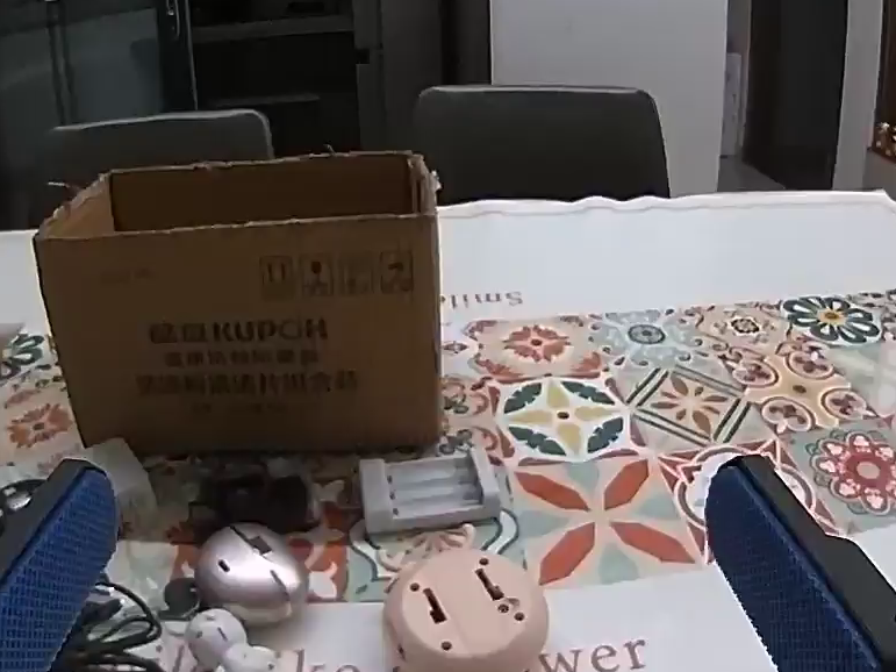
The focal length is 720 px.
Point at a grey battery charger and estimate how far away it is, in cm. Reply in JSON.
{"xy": [430, 490], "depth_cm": 39.1}
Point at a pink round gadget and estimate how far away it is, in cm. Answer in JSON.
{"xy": [465, 615], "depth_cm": 27.2}
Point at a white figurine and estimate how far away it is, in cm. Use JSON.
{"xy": [236, 662], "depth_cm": 26.5}
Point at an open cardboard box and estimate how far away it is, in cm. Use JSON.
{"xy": [242, 313], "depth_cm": 39.1}
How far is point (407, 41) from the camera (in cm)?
180.1
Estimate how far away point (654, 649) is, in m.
0.280
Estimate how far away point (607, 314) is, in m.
0.590
